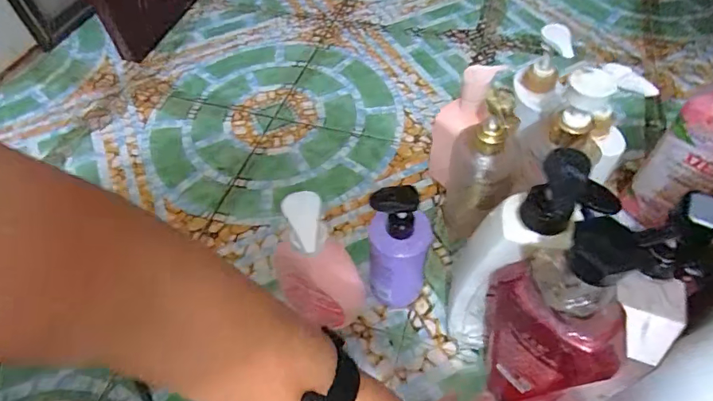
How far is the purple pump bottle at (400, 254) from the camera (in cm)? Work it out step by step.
Endpoints: (400, 184), (400, 307)
Actual size ≈ 12.7 cm
Apparent size = 307 - 184 = 123 px
Focal length ≈ 450 px
Depth = focal length · actual size / apparent size = 450 · 12.7 / 123 = 46.5 cm
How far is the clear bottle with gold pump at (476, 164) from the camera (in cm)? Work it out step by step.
Endpoints: (491, 87), (466, 238)
Actual size ≈ 17.5 cm
Apparent size = √((491 - 466)² + (238 - 87)²) = 153 px
Depth = focal length · actual size / apparent size = 450 · 17.5 / 153 = 51.5 cm
